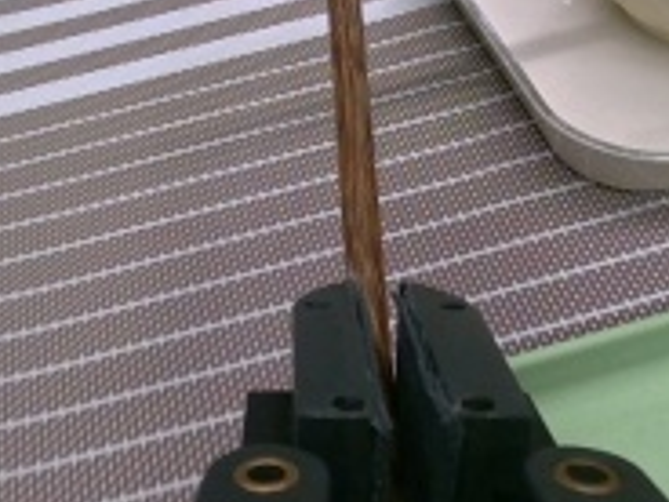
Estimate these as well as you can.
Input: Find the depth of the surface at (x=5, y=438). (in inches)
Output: ~6.8 inches
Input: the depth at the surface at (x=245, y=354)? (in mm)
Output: ~182 millimetres
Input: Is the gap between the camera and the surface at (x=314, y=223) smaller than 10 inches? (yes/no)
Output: yes
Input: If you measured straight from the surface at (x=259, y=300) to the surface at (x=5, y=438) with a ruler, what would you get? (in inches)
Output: ~2.6 inches
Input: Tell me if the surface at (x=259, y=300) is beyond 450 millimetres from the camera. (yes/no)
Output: no
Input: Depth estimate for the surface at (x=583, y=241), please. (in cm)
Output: ~19.6 centimetres
